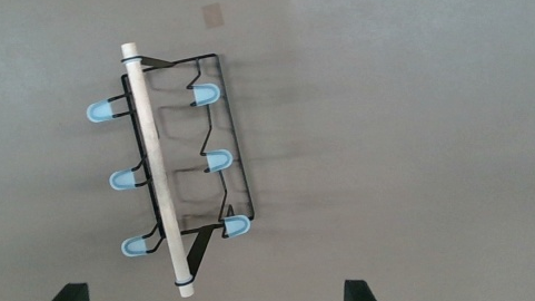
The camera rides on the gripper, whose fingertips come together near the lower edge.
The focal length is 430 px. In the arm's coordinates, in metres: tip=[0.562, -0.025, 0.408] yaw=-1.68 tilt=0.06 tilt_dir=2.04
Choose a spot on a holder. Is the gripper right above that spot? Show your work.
Holder: pixel (156, 172)
Going straight down, the gripper lands at: (254, 134)
Error right in the image ≈ -0.086 m
Error up in the image ≈ -0.009 m
Image right, in the arm's axes = (cos(yaw), sin(yaw)) = (cos(-1.68), sin(-1.68)) = (-0.109, -0.994)
Image up, in the arm's axes = (-sin(yaw), cos(yaw)) = (0.994, -0.109)
Move = error right × image right + error up × image up = -0.086 × (-0.109, -0.994) + (-0.009) × (0.994, -0.109) = (0.000, 0.086) m
New position = tip + move = (0.562, -0.025) + (0.000, 0.086) = (0.562, 0.061) m
Distance to move = √(0.000² + 0.086²) = 0.086 m
Lined up (within 0.02 m)? 0.086 ≥ 0.02, so no
